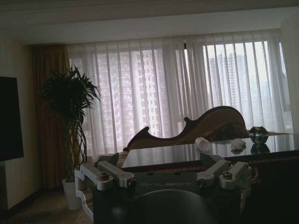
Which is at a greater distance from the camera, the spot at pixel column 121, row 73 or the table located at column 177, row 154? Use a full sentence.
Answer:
Of the spot at pixel column 121, row 73 and the table located at column 177, row 154, the more remote from the camera is the spot at pixel column 121, row 73.
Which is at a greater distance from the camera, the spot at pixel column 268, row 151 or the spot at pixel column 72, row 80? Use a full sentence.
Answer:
Of the spot at pixel column 268, row 151 and the spot at pixel column 72, row 80, the more remote from the camera is the spot at pixel column 72, row 80.
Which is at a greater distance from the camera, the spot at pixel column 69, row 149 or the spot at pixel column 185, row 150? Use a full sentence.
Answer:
Of the spot at pixel column 69, row 149 and the spot at pixel column 185, row 150, the more remote from the camera is the spot at pixel column 69, row 149.
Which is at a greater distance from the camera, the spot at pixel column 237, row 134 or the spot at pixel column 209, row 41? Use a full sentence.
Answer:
Of the spot at pixel column 237, row 134 and the spot at pixel column 209, row 41, the more remote from the camera is the spot at pixel column 209, row 41.
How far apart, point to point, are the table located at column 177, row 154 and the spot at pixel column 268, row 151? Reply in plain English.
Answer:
Straight-line distance, the table located at column 177, row 154 to the spot at pixel column 268, row 151: 1.4 feet.
